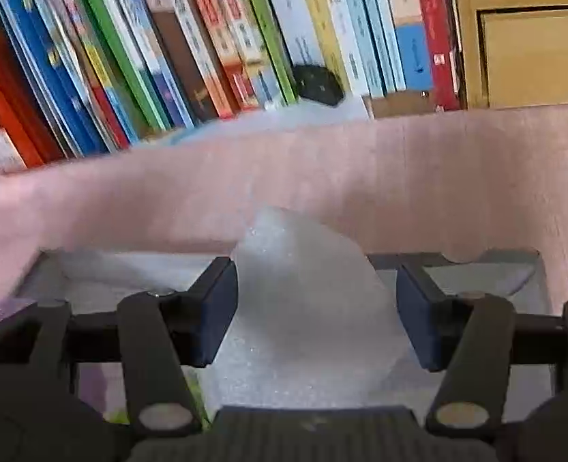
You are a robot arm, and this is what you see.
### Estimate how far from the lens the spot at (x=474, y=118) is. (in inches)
13.0 in

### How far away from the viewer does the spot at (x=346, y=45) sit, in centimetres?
37.0 cm

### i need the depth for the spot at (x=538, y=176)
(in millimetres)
280 mm

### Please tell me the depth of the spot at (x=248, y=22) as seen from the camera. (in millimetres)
363 mm

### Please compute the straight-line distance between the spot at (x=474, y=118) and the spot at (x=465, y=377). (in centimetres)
30.0 cm

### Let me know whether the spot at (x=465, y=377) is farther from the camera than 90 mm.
no

